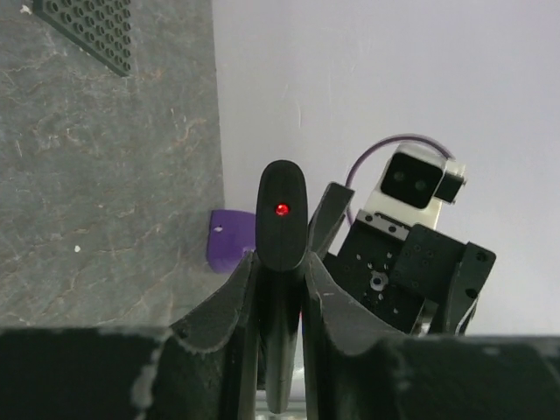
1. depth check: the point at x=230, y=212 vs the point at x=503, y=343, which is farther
point at x=230, y=212
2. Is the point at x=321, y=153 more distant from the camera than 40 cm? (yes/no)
Yes
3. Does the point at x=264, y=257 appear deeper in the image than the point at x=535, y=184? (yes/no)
No
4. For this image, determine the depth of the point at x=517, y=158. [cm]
77.5
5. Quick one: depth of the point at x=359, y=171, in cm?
82.6
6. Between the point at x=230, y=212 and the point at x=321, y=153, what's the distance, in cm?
25.4
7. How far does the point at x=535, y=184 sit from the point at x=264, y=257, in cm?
86.1
